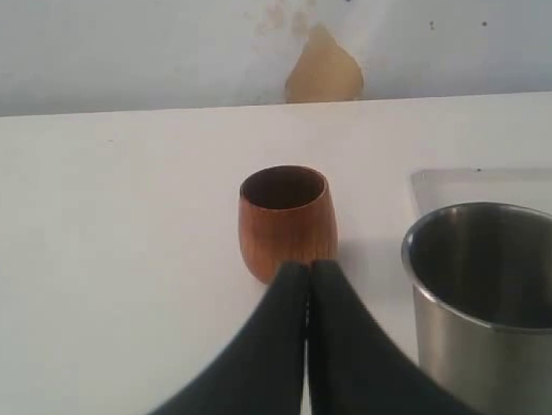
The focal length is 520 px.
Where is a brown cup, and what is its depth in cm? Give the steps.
Position in the image: (287, 220)
Edge pixels: (238, 232), (333, 211)
Apparent span = √((333 − 238)² + (232 − 211)²) = 97 px
True span ≈ 7.0 cm
Depth = focal length × true span ÷ apparent span = 520 × 7.0 ÷ 97 = 37.5 cm
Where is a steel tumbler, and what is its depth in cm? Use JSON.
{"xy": [508, 308], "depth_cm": 32.0}
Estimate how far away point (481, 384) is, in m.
0.254
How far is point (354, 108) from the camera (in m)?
0.695
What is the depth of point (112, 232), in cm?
48.0
